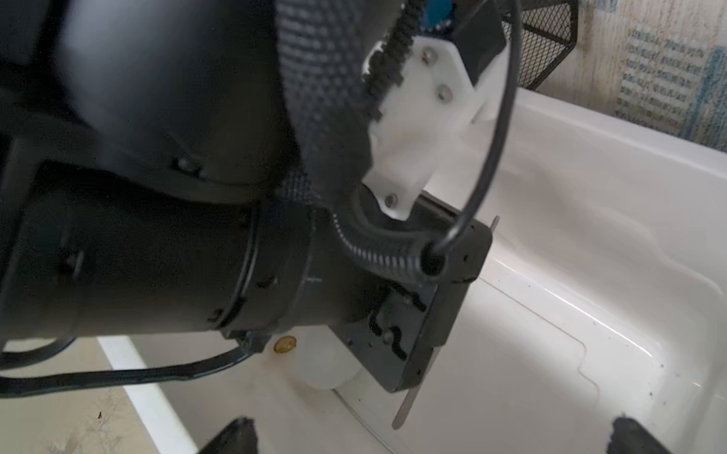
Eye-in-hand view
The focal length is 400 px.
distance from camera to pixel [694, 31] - 10.8 in
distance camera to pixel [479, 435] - 11.3 in
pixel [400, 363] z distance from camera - 5.9 in
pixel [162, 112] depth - 2.9 in
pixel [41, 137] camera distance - 3.1 in
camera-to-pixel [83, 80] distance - 2.9 in
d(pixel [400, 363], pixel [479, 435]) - 7.1 in
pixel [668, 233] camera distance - 7.4 in
